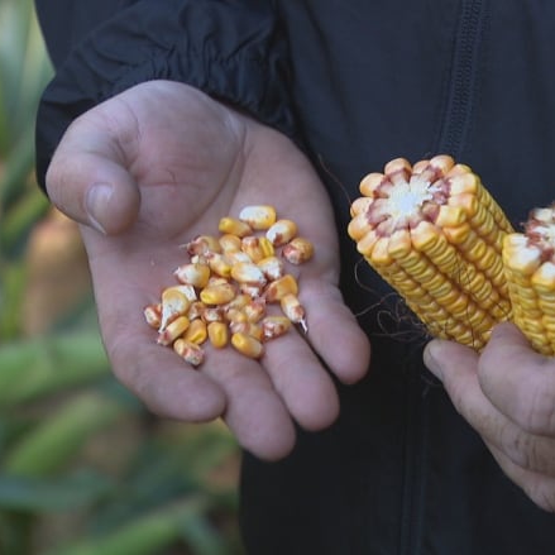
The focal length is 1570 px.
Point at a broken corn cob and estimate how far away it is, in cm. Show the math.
Position in the image: (436, 244)
Opposite edges: (388, 163), (487, 338)
Size in the image = √((487 - 388)² + (338 - 163)²) = 201 px
Actual size ≈ 7.4 cm
Depth = focal length × actual size / size in the image = 1570 × 7.4 / 201 = 57.8 cm
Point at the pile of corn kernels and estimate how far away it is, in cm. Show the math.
Position in the image: (233, 287)
Opposite edges: (170, 347), (296, 228)
Size in the image = √((296 - 170)² + (347 - 228)²) = 173 px
Actual size ≈ 7.3 cm
Depth = focal length × actual size / size in the image = 1570 × 7.3 / 173 = 66.2 cm
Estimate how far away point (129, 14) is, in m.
0.682
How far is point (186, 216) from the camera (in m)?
0.674
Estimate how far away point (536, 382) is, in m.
0.522
